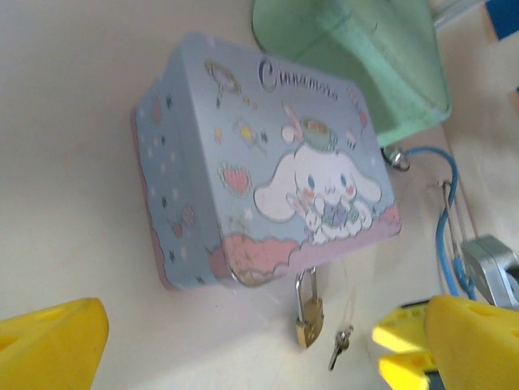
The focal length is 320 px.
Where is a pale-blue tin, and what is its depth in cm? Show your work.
Location: (268, 162)
Endpoints: (241, 47), (285, 274)
Apparent size = sqrt((285 - 241)**2 + (274 - 47)**2) = 231 px
True size ~ 12.6 cm
Distance from the camera = focal length * true size / apparent size = 320 * 12.6 / 231 = 17.5 cm
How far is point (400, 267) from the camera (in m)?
0.381
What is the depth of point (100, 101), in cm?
19.6
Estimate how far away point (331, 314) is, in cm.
28.0
